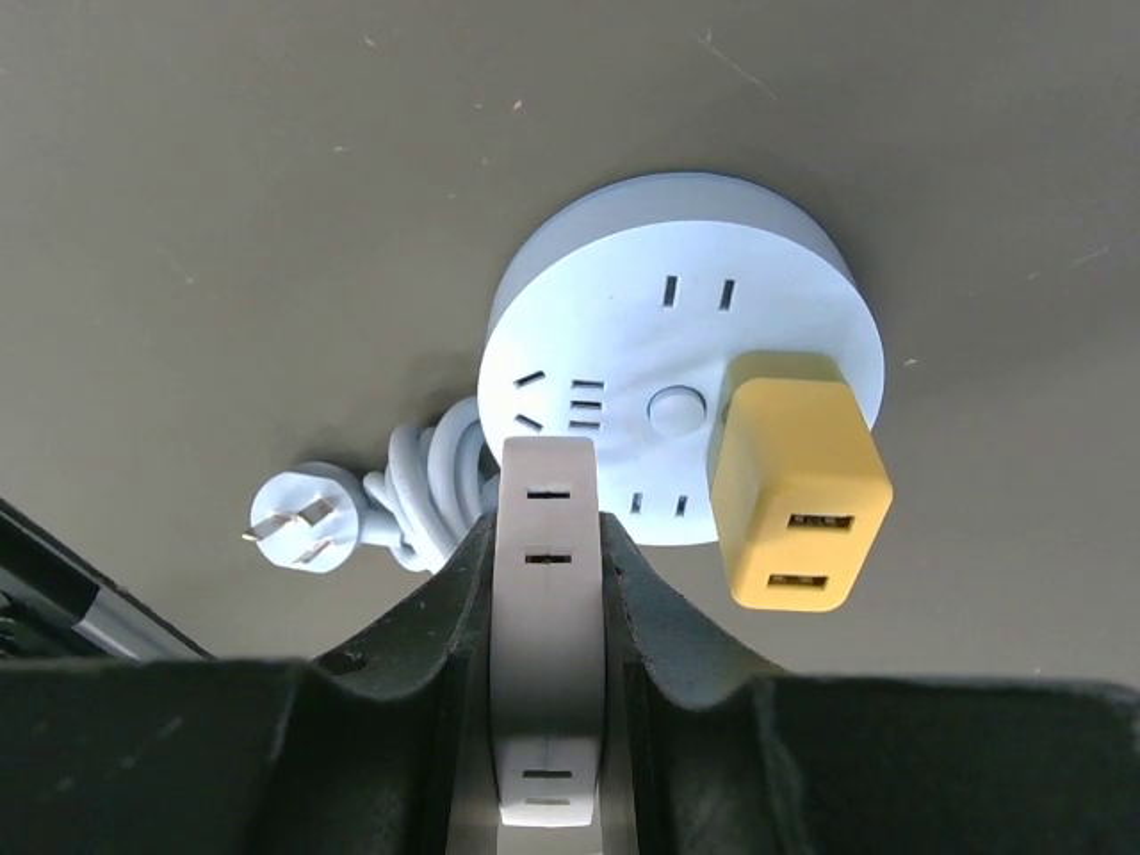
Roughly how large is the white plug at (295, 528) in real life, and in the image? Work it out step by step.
Physical span ≈ 3.9 cm
Endpoints: (264, 556), (355, 479)
Span in the image = √((355 - 264)² + (556 - 479)²) = 119 px
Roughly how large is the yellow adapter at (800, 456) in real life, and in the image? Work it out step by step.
Physical span ≈ 5.8 cm
Endpoints: (800, 353), (800, 610)
Span in the image = 610 - 353 = 257 px
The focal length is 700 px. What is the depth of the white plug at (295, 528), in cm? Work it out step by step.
Distance from the camera = focal length · physical span / span in the image = 700 · 3.9 / 119 = 22.9 cm
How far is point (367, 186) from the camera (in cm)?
17.5
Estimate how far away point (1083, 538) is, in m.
0.237
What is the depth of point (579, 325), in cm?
16.2
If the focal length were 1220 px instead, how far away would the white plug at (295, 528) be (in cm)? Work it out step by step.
Distance from the camera = focal length · physical span / span in the image = 1220 · 3.9 / 119 = 40.0 cm
